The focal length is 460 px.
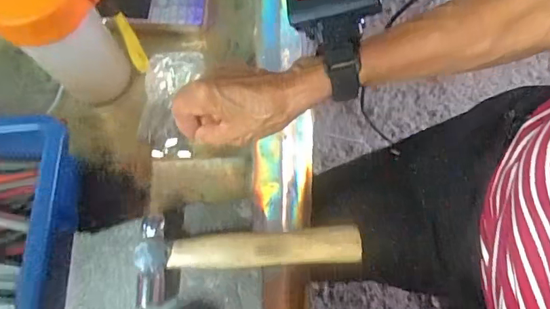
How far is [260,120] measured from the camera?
36.3 centimetres

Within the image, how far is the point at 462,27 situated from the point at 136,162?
0.951ft

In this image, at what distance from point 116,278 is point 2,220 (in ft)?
0.328

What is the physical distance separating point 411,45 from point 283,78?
0.100 m

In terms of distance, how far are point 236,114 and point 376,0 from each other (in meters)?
0.135

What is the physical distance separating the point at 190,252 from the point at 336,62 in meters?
0.173

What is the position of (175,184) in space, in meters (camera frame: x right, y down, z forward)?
(-0.085, 0.026, 0.414)

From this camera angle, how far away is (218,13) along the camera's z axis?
0.481 metres

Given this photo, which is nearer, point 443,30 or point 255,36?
point 443,30

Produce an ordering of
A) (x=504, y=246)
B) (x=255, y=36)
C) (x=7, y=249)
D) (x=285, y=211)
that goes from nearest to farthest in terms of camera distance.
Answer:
(x=504, y=246), (x=7, y=249), (x=285, y=211), (x=255, y=36)

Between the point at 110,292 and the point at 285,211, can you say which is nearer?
the point at 110,292

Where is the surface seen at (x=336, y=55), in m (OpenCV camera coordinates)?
(0.047, -0.074, 0.348)

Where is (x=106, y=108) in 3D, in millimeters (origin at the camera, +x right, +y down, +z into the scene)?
(-154, -43, 446)

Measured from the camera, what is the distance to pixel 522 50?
322 mm

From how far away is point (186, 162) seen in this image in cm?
42.0

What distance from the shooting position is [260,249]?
31.5cm

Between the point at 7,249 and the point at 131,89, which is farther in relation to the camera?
the point at 131,89

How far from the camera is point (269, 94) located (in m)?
0.360

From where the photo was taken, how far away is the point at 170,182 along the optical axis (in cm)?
41.5

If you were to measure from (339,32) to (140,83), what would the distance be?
0.681ft

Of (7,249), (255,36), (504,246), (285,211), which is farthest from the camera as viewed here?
(255,36)

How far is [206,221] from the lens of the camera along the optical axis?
34.1cm

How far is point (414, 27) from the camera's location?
0.336m
